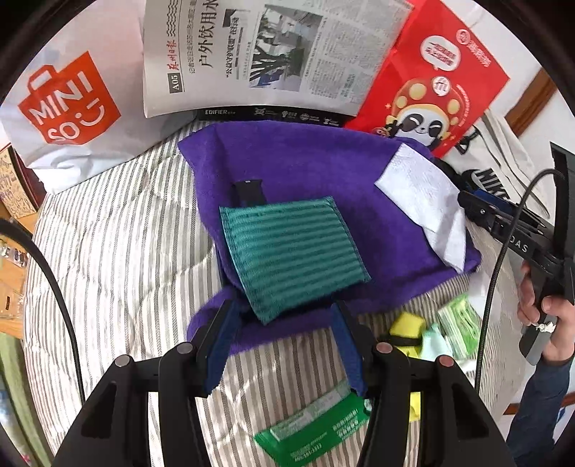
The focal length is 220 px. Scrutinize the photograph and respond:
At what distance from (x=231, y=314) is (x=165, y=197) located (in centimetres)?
15.6

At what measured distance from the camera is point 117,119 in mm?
132

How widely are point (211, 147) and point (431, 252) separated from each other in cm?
28.5

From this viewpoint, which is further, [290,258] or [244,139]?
[244,139]

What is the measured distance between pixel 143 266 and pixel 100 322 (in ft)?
0.225

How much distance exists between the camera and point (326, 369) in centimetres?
16.7

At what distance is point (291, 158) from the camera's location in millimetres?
238

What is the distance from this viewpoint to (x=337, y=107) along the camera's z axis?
0.780 feet

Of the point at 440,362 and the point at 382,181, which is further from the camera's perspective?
the point at 382,181

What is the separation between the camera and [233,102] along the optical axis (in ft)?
0.618

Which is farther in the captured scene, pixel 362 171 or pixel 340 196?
pixel 362 171

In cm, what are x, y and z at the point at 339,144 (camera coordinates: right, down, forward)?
(7.0, -13.3, 25.2)

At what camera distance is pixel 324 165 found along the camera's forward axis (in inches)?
9.78

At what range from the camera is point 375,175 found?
269 mm

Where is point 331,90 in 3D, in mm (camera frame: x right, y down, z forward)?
(58, -194, 213)

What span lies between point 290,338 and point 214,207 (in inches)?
4.74

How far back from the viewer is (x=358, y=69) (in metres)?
0.186

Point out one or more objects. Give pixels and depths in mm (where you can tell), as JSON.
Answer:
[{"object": "green striped cloth", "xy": [291, 248], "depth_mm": 168}, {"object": "purple towel", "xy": [309, 169], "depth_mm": 241}, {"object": "white tissue cloth", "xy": [424, 201], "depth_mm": 234}, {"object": "white Miniso bag", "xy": [68, 111]}, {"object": "red panda bag", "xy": [435, 83]}, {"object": "newspaper", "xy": [266, 54]}]
